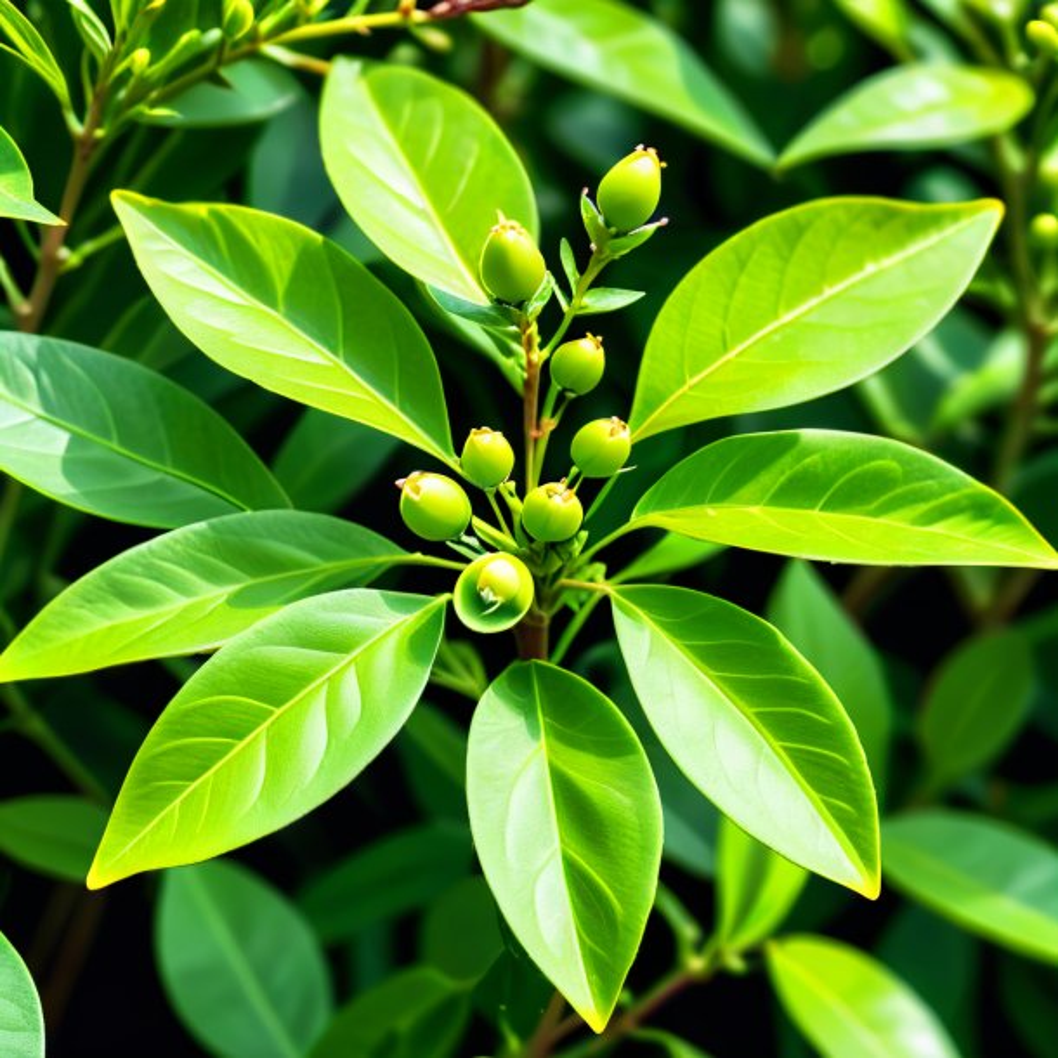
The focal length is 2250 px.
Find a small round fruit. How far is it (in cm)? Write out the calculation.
Pixel: (512, 264)
Opposite edges: (507, 221), (515, 304)
Apparent span = √((515 − 507)² + (304 − 221)²) = 83 px
Real span ≈ 1.4 cm
Distance = focal length × real span ÷ apparent span = 2250 × 1.4 ÷ 83 = 38.0 cm
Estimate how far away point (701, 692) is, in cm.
39.3
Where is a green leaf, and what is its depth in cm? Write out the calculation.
Pixel: (807, 306)
Opposite edges: (637, 389), (1001, 208)
Apparent span = √((1001 − 637)² + (389 − 208)²) = 407 px
Real span ≈ 7.5 cm
Distance = focal length × real span ÷ apparent span = 2250 × 7.5 ÷ 407 = 41.5 cm
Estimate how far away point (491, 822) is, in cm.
37.3
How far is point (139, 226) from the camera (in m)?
0.41
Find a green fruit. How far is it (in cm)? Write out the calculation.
Pixel: (632, 189)
Opposite edges: (614, 226), (651, 148)
Apparent span = √((651 − 614)² + (226 − 148)²) = 86 px
Real span ≈ 1.5 cm
Distance = focal length × real span ÷ apparent span = 2250 × 1.5 ÷ 86 = 39.2 cm
